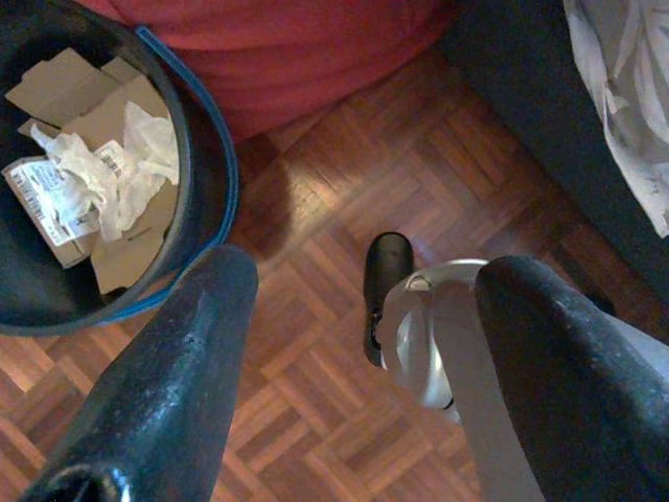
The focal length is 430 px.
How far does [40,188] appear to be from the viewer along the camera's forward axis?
0.45 meters

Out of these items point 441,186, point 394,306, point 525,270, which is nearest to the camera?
point 525,270

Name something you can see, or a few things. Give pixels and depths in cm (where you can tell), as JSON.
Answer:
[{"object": "parquet floor", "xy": [315, 357], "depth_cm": 64.0}, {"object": "dark bin", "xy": [214, 157]}]

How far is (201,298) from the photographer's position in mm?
72

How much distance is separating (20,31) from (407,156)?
46.0 cm

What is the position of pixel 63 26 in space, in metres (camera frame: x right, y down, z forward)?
(-0.246, -0.201, 0.376)

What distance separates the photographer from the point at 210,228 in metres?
0.45

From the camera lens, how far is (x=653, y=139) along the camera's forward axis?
352 mm

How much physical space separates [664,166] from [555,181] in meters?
0.24

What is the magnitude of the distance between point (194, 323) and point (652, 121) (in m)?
0.41

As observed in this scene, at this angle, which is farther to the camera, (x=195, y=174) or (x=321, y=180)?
(x=321, y=180)

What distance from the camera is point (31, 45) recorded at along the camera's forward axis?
1.292 feet

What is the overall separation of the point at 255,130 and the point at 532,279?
20.53 inches

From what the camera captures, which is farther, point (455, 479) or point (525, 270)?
point (455, 479)

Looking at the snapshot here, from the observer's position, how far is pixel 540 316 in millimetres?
76

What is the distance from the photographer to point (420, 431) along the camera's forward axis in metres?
0.64

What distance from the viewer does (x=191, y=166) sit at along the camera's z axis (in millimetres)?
357

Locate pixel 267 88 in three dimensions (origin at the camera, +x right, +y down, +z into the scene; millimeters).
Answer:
(-78, -182, 472)
